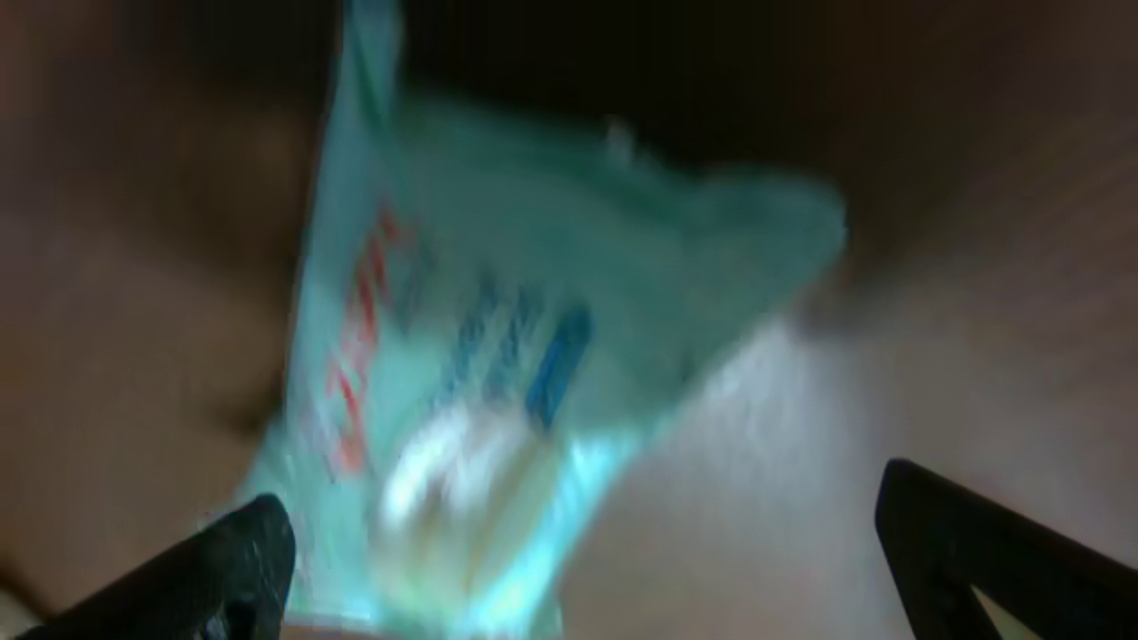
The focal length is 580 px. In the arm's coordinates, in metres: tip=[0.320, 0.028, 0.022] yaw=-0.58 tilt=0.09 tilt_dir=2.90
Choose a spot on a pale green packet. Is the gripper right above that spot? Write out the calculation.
Pale green packet: pixel (484, 207)
Spot straight below the gripper: (576, 419)
Gap right in the image: about -0.017 m
Gap up in the image: about 0.045 m
Image right, in the arm's axes = (cos(yaw), sin(yaw)) = (cos(-0.58), sin(-0.58)) = (0.836, -0.548)
Image up, in the arm's axes = (-sin(yaw), cos(yaw)) = (0.548, 0.836)
Move = gap right * image right + gap up * image up = -0.017 * (0.836, -0.548) + 0.045 * (0.548, 0.836) = (0.010, 0.047) m
Target = tip + move = (0.320, 0.028) + (0.010, 0.047) = (0.330, 0.075) m
Distance to move = sqrt(0.010^2 + 0.047^2) = 0.048 m
Lined up (within 0.02 m)? 0.048 >= 0.02, so no
